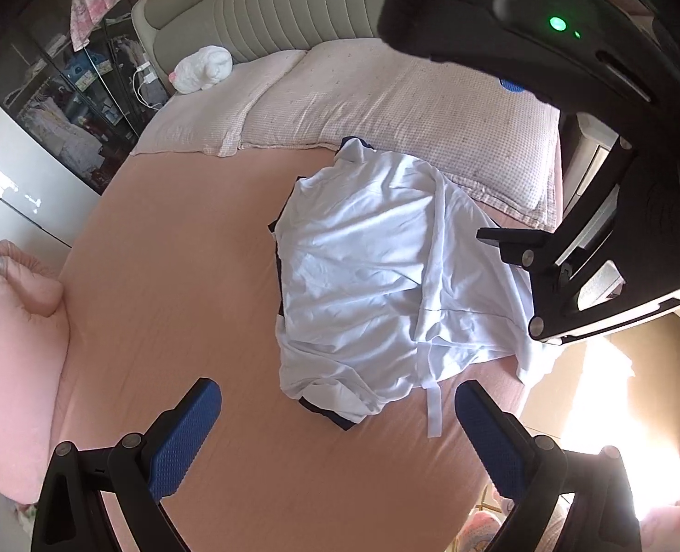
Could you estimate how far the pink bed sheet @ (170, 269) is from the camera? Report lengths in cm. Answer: 47.6
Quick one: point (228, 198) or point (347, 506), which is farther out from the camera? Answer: point (228, 198)
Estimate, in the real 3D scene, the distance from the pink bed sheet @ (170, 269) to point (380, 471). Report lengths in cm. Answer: 48.6
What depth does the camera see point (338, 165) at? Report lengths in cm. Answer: 41.9
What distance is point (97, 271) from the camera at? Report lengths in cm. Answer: 57.1
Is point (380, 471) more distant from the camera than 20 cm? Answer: Yes
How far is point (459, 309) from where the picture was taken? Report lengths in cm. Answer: 29.1
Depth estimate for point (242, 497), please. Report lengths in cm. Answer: 28.1
